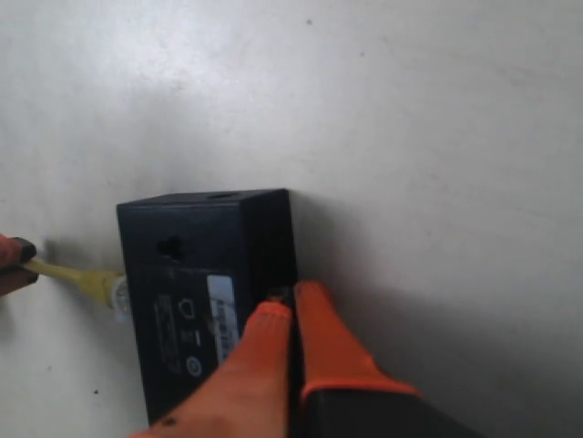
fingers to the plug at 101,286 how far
8.7 cm
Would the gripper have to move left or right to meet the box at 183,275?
Left
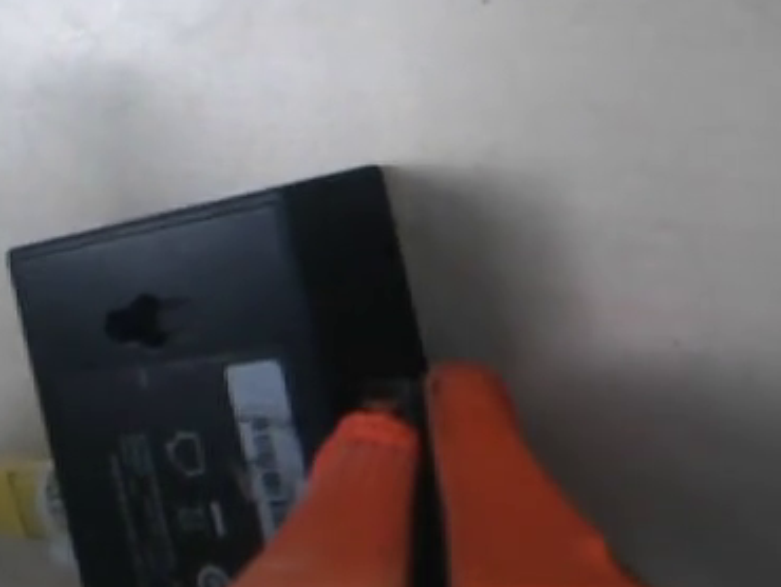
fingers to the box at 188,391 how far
3.1 cm
